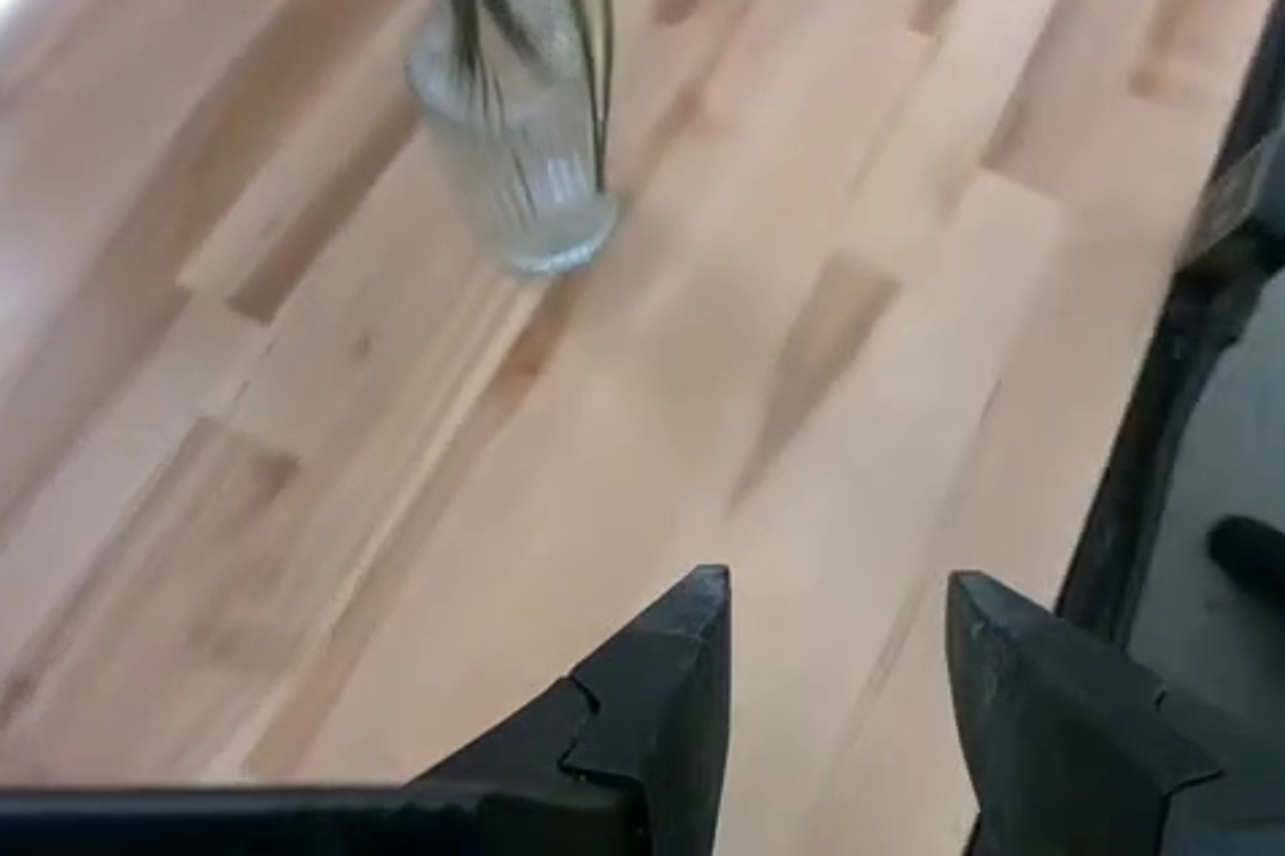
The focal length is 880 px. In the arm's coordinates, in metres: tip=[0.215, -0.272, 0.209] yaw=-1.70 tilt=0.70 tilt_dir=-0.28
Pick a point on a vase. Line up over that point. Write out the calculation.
Vase: at (508, 55)
Going straight down, the gripper lands at: (731, 716)
Gap right in the image: about -0.078 m
Gap up in the image: about 0.190 m
Image right, in the arm's axes = (cos(yaw), sin(yaw)) = (cos(-1.70), sin(-1.70)) = (-0.129, -0.992)
Image up, in the arm's axes = (-sin(yaw), cos(yaw)) = (0.992, -0.129)
Move = gap right * image right + gap up * image up = -0.078 * (-0.129, -0.992) + 0.190 * (0.992, -0.129) = (0.199, 0.053) m
New position = tip + move = (0.215, -0.272) + (0.199, 0.053) = (0.414, -0.219) m
Length of the move = sqrt(0.199^2 + 0.053^2) = 0.206 m
Lined up before moving (within 0.02 m)? 0.206 >= 0.02, so no
